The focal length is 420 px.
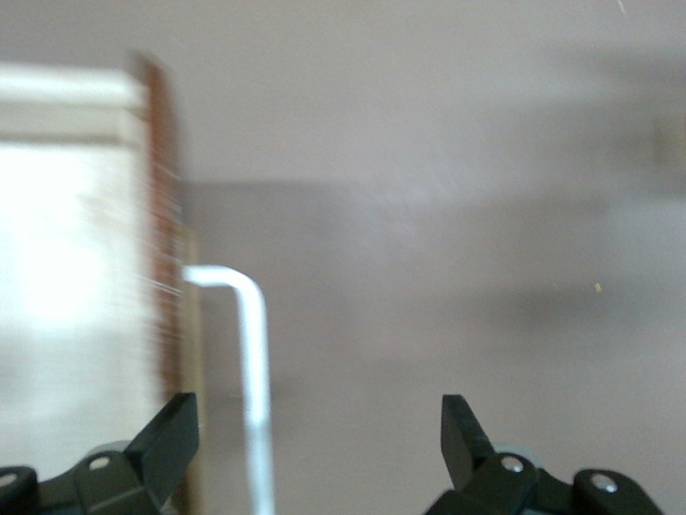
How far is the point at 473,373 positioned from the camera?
0.365 meters

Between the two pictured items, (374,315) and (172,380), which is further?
(374,315)

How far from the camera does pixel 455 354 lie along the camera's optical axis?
1.189ft

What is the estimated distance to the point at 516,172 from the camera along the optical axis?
0.377m

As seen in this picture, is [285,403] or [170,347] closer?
[170,347]

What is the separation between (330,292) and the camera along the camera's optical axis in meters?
0.344

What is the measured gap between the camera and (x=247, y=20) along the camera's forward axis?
336mm

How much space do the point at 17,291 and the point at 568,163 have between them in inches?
18.38

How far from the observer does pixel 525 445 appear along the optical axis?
1.224 ft

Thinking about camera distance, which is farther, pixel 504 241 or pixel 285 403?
pixel 504 241

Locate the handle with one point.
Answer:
[250, 370]

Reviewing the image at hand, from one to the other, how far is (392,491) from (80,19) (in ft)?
1.476

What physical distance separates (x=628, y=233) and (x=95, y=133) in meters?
0.456

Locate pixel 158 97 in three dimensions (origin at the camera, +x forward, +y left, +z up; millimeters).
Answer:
(176, 80, 70)

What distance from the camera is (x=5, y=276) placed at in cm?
29.3

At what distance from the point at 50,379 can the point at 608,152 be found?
0.512m

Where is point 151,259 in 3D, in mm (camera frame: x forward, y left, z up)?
(175, 83, 1)

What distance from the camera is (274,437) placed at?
333 millimetres
